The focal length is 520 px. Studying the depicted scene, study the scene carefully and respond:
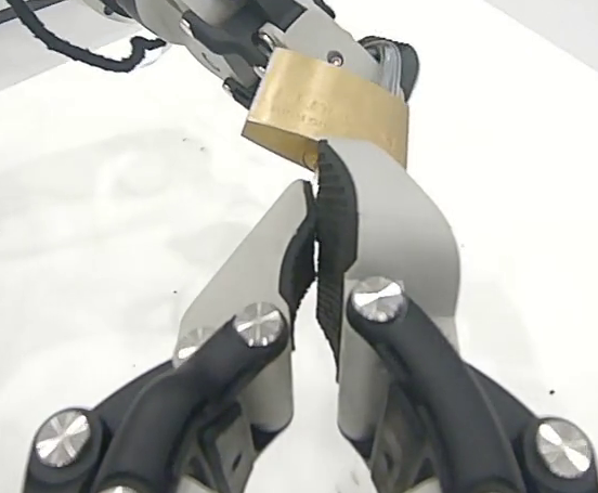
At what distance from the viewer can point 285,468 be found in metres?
0.308

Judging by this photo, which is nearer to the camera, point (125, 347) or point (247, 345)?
point (247, 345)

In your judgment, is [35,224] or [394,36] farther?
[394,36]

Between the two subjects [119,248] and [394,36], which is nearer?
[119,248]

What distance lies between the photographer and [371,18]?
1.787ft

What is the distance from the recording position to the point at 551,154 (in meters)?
0.408

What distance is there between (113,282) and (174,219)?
0.227 feet

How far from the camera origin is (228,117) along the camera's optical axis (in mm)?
486

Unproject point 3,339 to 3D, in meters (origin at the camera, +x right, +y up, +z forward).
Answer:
(-0.216, -0.070, 0.386)

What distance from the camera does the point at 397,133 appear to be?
17.0 cm

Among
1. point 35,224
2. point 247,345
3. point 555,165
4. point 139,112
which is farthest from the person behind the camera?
point 139,112

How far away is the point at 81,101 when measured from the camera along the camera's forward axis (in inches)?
21.15

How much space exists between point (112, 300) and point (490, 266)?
273 mm

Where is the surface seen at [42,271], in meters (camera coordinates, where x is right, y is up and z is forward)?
(-0.202, -0.021, 0.416)

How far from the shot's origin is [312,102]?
0.521 ft

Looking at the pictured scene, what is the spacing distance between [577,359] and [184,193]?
0.310 metres

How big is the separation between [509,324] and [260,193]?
20.8cm

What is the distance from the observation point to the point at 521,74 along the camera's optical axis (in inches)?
18.26

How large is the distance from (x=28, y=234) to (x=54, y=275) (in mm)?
59

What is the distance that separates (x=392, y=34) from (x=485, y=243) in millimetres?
270

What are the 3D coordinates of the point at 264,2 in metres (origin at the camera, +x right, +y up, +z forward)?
(-0.010, 0.083, 0.168)

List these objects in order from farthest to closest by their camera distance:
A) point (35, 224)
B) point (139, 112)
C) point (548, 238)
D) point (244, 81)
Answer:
point (139, 112), point (35, 224), point (548, 238), point (244, 81)

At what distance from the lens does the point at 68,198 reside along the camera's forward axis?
1.497ft
